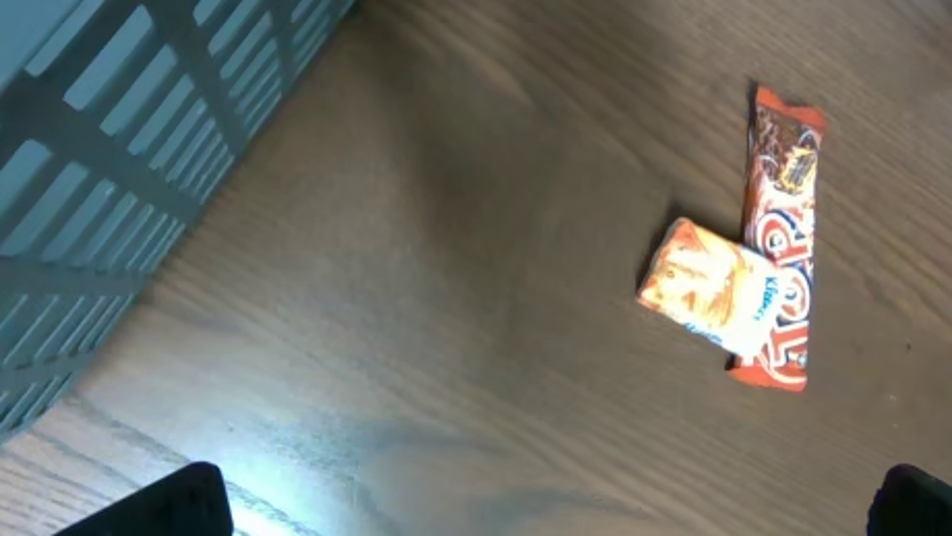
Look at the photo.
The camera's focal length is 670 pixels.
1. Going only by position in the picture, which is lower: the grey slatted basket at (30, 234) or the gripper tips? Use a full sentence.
In the picture, the gripper tips appear lower than the grey slatted basket at (30, 234).
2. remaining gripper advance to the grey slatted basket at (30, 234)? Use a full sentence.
Measured along the approach axis, the fingertips are short of the grey slatted basket at (30, 234) by 8.9 centimetres.
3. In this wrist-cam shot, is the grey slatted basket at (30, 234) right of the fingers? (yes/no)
No
